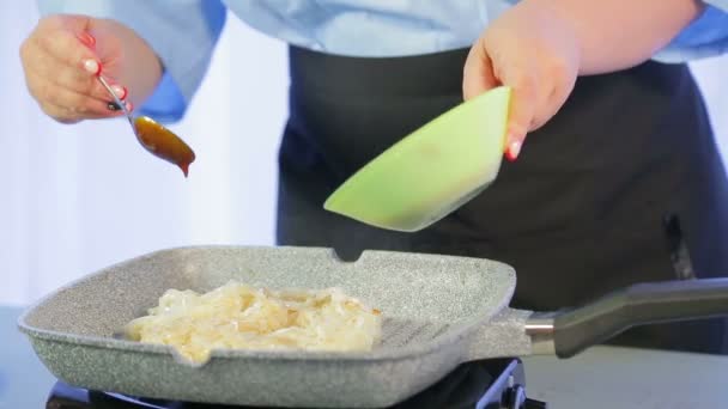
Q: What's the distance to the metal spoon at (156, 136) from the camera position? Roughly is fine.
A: Roughly 86 centimeters from the viewpoint.
